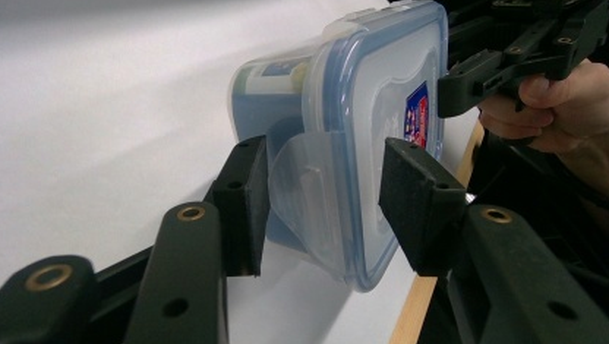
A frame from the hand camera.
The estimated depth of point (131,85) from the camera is 155 millimetres.
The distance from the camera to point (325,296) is 161 millimetres.
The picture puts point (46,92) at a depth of 131 millimetres.
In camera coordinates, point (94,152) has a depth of 131 millimetres.
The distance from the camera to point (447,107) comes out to 166 millimetres.
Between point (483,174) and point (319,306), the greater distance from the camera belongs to point (483,174).
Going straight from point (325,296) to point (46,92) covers 155 millimetres.
